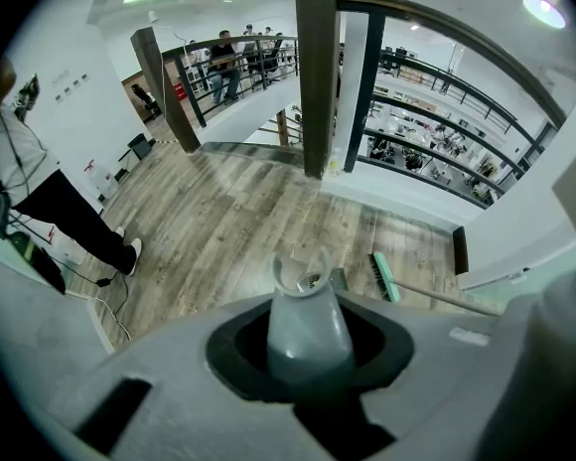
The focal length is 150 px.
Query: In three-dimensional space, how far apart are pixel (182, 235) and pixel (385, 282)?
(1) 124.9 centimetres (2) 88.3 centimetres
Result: (1) 124.9 centimetres
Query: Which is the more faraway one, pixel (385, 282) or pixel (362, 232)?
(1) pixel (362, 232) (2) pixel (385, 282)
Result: (1) pixel (362, 232)
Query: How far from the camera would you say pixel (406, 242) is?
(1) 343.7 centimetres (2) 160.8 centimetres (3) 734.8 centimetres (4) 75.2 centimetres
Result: (4) 75.2 centimetres
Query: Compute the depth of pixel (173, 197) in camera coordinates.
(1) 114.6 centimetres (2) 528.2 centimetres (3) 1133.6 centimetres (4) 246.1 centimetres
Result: (1) 114.6 centimetres
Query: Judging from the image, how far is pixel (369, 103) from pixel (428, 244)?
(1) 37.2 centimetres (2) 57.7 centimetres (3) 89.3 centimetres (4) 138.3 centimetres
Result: (3) 89.3 centimetres
